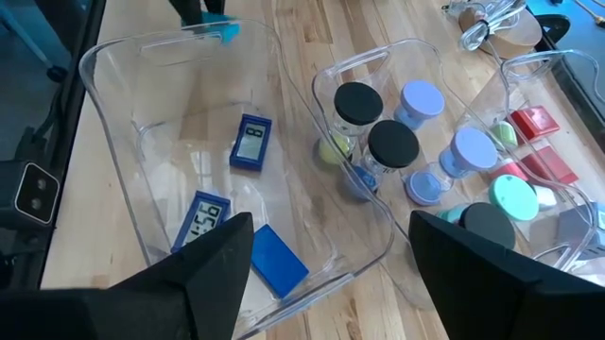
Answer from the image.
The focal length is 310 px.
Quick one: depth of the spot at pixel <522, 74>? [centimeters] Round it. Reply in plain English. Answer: Looking through the camera, the spot at pixel <522, 74> is about 53 centimeters away.
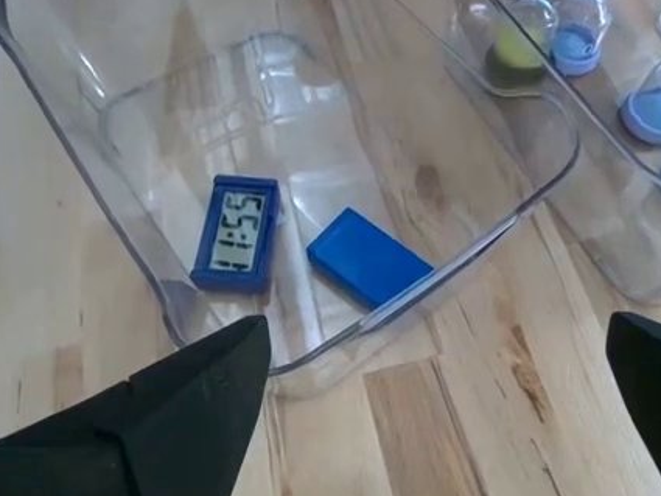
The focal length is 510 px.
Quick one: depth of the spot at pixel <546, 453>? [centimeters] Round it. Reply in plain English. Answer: Looking through the camera, the spot at pixel <546, 453> is about 23 centimeters away.
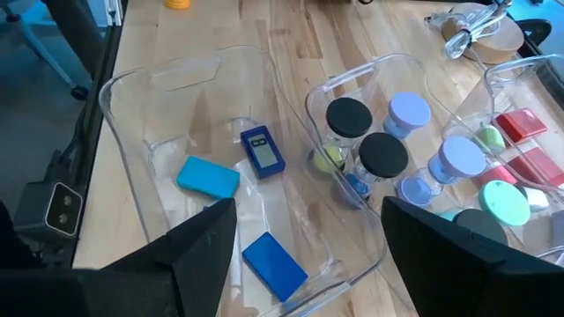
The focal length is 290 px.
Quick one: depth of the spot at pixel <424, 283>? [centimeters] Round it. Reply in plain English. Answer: Looking through the camera, the spot at pixel <424, 283> is about 8 centimeters away.
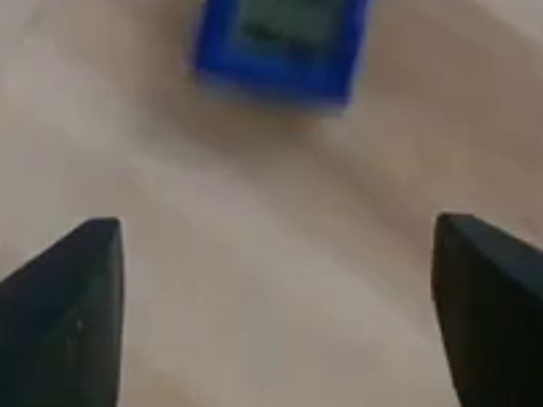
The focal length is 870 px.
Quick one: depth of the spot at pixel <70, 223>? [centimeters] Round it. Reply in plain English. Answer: Looking through the camera, the spot at pixel <70, 223> is about 20 centimeters away.
